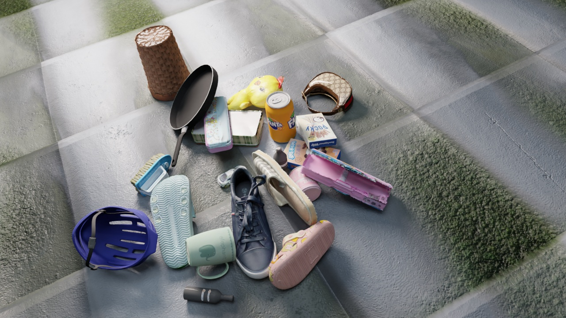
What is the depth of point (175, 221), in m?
0.990
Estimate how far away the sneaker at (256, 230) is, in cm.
98.1
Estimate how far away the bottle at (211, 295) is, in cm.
91.3
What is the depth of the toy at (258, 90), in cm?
128.3
